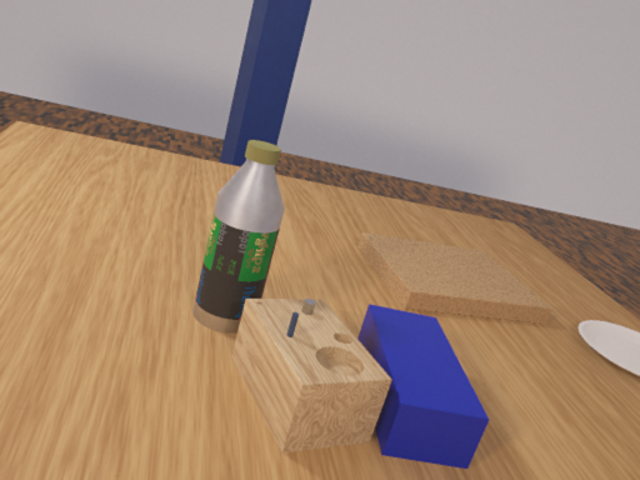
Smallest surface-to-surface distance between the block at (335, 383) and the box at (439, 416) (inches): 0.3
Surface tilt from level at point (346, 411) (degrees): 90
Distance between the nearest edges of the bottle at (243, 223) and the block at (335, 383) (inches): 1.5
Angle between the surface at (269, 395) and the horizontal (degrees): 90
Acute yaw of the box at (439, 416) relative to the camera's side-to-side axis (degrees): 86
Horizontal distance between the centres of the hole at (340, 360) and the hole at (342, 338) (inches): 1.4
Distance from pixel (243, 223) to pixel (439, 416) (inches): 9.0
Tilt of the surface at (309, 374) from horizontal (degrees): 0
